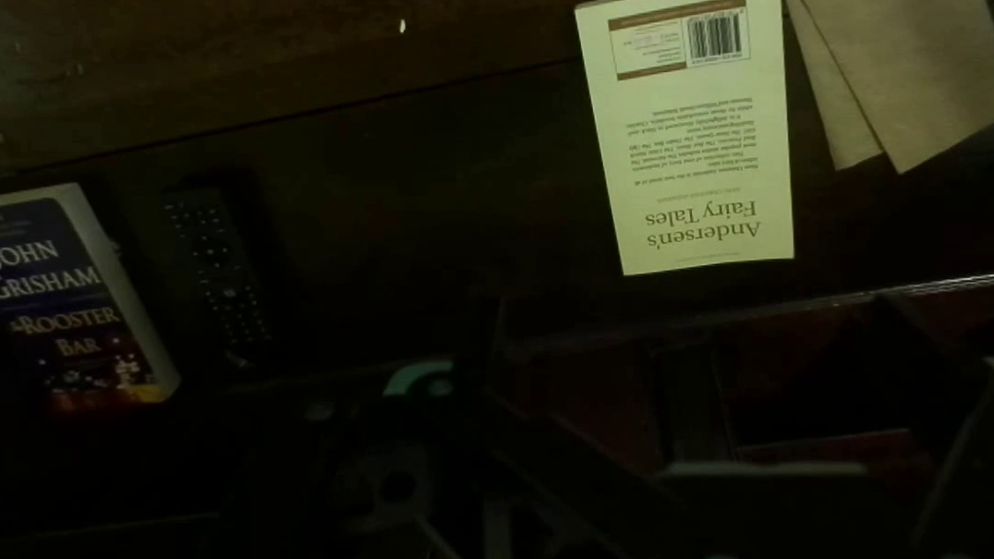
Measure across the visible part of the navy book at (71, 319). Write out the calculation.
Physical size ≈ 19.2 cm
Edge pixels: (7, 194), (114, 404)
Size in the image = √((114 − 7)² + (404 − 194)²) = 236 px
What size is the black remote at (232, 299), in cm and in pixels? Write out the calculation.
Physical size ≈ 15.6 cm
Edge pixels: (188, 190), (259, 363)
Size in the image = √((259 − 188)² + (363 − 190)²) = 187 px
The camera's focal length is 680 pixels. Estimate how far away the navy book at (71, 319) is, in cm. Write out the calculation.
Depth = focal length × physical size ÷ size in the image = 680 × 19.2 ÷ 236 = 55.3 cm
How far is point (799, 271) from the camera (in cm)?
53.7
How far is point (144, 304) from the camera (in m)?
0.576
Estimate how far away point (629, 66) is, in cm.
44.8
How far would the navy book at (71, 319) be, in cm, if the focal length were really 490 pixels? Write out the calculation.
Depth = focal length × physical size ÷ size in the image = 490 × 19.2 ÷ 236 = 39.9 cm
